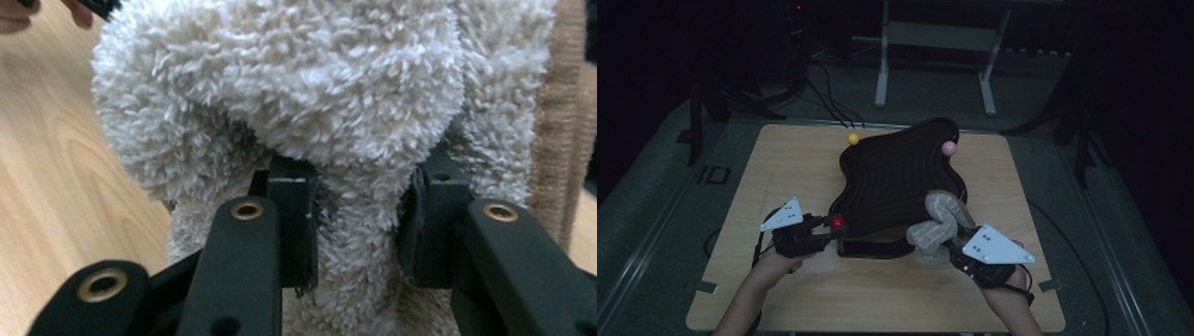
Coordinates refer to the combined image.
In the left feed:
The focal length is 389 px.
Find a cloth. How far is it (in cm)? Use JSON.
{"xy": [327, 70], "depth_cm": 7.7}
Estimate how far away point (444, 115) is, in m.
0.084
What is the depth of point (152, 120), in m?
0.088
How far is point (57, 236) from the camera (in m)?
0.262
